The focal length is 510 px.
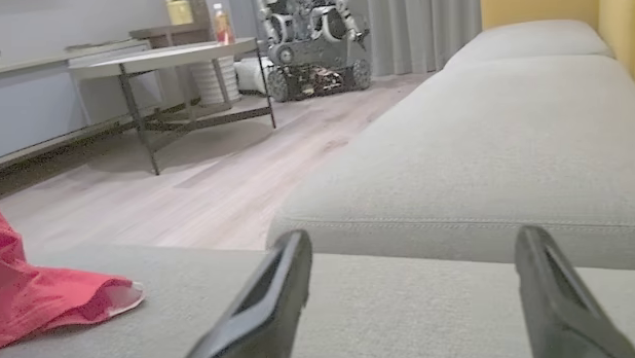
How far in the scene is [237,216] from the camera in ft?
5.350

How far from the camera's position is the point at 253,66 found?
146.89 inches

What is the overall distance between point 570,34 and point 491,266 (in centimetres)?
183.0

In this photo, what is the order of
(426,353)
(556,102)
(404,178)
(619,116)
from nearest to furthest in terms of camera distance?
(426,353)
(404,178)
(619,116)
(556,102)

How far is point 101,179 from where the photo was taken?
2316 millimetres

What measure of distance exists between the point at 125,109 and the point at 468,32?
2.290m

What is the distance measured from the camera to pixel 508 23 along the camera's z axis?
2682 mm

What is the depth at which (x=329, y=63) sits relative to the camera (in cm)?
349.5

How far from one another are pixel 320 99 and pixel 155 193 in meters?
1.561

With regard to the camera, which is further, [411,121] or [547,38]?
[547,38]

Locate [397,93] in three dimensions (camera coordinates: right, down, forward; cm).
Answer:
(49.9, -53.5, 315.1)

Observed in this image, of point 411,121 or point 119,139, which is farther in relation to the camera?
point 119,139

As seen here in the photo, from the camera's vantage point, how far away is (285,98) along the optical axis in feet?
11.418

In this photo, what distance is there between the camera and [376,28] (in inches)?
151.29

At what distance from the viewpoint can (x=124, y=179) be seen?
225.3 cm

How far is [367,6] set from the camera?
12.500 ft

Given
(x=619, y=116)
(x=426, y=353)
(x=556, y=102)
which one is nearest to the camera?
(x=426, y=353)

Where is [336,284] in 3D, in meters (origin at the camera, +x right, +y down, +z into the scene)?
(0.015, 0.084, 0.401)

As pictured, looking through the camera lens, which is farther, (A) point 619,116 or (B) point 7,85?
(B) point 7,85

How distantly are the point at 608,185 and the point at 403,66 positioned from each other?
3448 mm

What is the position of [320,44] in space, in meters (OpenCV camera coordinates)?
(0.029, -0.897, 3.494)

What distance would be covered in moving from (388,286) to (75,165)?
101.61 inches

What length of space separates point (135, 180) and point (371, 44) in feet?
7.452
